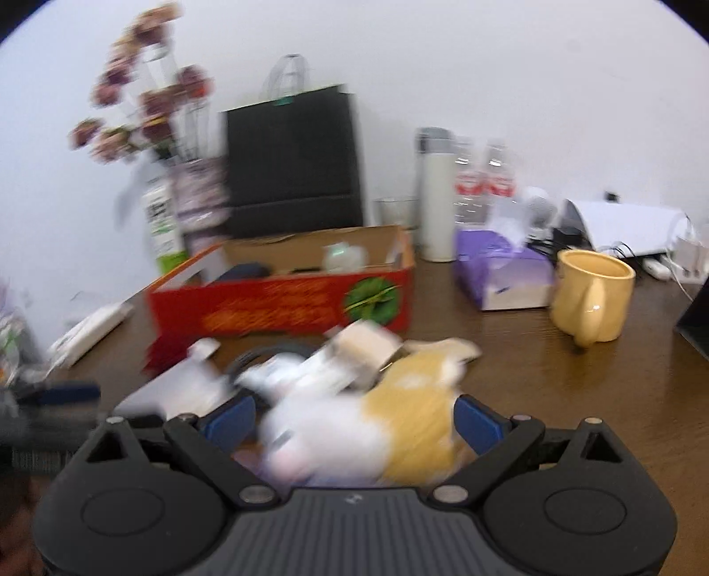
### If I drew a straight line from point 492,379 to point 225,474, how long would it be in centimetres?
24.7 centimetres

### distance camera point 264,240
(Unit: centimetres)
54.0 centimetres

### Is distance camera to point 352,431 smaller than 7 centimetres? True or false?
false

### Which of point 492,379 or point 402,215 is the shorter distance from the camera?
point 492,379

